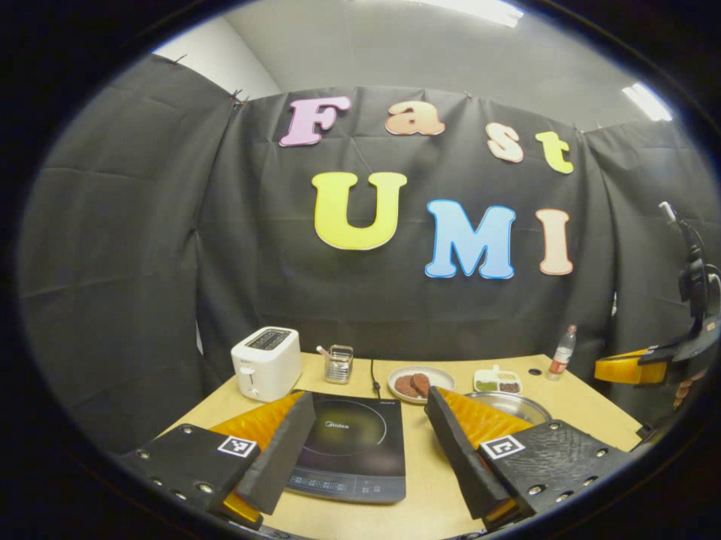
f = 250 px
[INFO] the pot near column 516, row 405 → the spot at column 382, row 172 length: 103.7cm
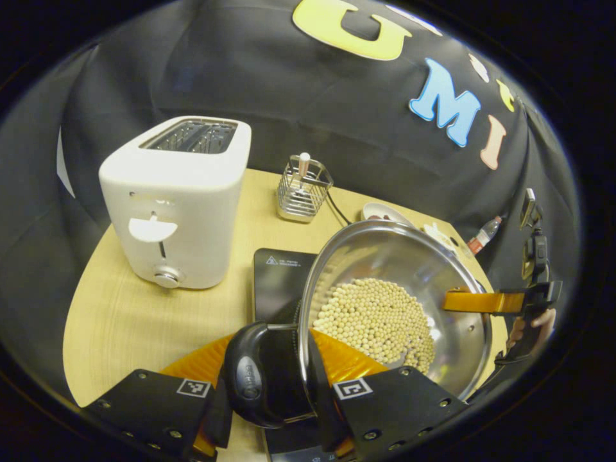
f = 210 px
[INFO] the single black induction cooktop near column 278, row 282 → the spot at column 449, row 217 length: 110.1cm
